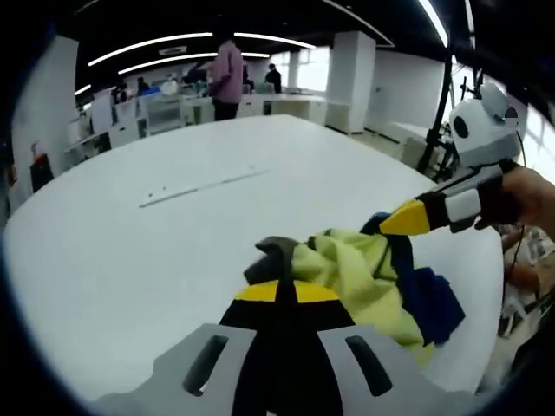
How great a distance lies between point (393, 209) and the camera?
1.026 ft

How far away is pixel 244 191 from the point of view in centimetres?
32.7

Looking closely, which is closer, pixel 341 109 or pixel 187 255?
pixel 187 255

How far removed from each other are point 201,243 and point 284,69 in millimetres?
6413

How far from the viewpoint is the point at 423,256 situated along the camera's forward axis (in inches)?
8.60

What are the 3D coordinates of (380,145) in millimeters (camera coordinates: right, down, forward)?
(2012, -1266, 3374)

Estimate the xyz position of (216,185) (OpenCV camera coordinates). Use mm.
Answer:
(-133, -39, 339)

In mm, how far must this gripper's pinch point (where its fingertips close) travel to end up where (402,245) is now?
114

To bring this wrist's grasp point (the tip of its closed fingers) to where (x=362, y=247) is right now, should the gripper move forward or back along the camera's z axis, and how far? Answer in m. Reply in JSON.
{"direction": "forward", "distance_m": 0.022}

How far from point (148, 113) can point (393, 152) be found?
3.950 metres

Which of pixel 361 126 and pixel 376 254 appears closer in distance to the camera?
pixel 376 254

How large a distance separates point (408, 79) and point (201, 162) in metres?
4.628

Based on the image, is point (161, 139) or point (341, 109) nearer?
point (161, 139)

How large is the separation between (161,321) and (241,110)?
7.691 ft

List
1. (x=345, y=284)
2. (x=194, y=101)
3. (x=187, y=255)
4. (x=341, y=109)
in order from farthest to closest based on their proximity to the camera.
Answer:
(x=341, y=109) → (x=194, y=101) → (x=187, y=255) → (x=345, y=284)

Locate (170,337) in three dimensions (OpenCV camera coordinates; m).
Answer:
(-0.113, 0.130, 0.119)

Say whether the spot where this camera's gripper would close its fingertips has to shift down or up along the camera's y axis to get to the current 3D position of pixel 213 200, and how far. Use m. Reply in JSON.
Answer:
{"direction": "up", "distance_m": 0.058}

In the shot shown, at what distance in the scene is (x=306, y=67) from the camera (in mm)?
4255

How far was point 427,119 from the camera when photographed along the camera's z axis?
2780mm

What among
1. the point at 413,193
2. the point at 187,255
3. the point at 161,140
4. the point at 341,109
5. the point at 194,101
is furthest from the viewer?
the point at 341,109

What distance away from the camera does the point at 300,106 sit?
2597mm

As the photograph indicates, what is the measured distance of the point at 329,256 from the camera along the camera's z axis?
140mm

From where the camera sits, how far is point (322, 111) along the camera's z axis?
2740 millimetres

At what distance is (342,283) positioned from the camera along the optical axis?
0.376 ft

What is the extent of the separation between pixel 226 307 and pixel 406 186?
1.513 ft

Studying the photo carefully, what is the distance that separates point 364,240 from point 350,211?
0.158 meters

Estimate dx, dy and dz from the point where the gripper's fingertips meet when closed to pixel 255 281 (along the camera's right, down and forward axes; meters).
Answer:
(-0.019, 0.006, 0.003)
